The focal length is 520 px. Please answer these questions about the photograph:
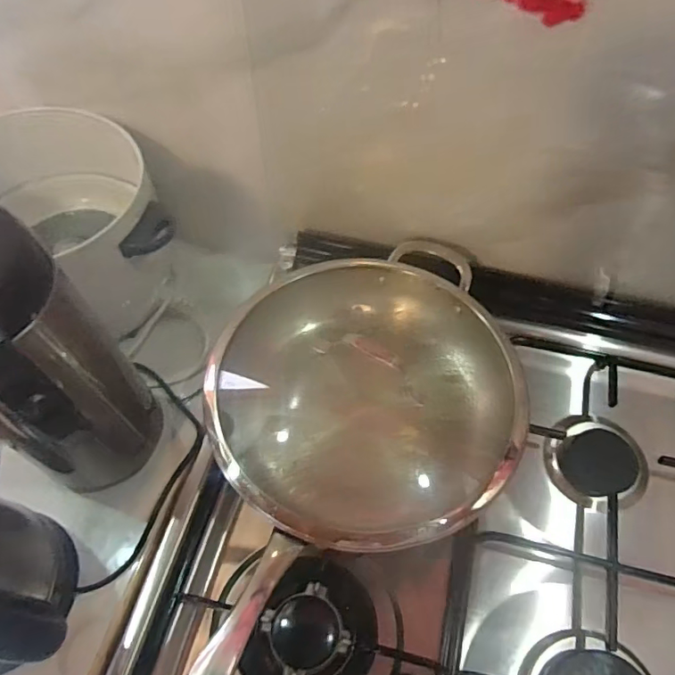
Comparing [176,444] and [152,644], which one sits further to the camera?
[176,444]

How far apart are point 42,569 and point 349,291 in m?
0.41

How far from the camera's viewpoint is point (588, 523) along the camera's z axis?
1.851ft

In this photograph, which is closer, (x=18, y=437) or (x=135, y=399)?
(x=18, y=437)

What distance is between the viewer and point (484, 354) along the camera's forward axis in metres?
0.56

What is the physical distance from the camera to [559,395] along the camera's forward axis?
0.62 meters

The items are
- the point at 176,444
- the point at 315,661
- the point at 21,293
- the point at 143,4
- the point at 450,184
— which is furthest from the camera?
the point at 450,184

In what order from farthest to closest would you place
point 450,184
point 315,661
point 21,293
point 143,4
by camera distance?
1. point 450,184
2. point 143,4
3. point 315,661
4. point 21,293

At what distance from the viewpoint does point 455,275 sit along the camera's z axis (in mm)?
576

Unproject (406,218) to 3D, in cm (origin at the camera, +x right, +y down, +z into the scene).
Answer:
(9.5, -15.7, 72.5)

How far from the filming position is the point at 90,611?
490 millimetres

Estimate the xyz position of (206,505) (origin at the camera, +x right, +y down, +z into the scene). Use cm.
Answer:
(-13.5, 17.5, 52.0)

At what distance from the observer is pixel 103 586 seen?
0.50m

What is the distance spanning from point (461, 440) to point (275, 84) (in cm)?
39.3

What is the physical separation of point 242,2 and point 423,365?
35.3 cm

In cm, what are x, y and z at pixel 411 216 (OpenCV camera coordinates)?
(10.2, -16.0, 72.3)

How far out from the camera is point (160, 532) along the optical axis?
1.693ft

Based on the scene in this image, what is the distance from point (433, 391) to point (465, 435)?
57mm

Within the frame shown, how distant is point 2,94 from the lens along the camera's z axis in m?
0.66

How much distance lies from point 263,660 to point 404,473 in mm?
221

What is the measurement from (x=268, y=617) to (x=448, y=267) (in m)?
0.40

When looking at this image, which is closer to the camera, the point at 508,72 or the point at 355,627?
the point at 355,627

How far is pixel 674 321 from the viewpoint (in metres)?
0.64
